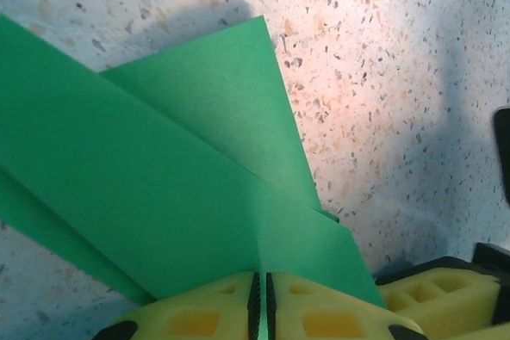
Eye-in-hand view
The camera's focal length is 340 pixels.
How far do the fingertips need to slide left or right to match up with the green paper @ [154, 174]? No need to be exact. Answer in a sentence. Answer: With respect to the gripper tips, the lateral displacement of the green paper @ [154, 174] is 1 inch to the left.
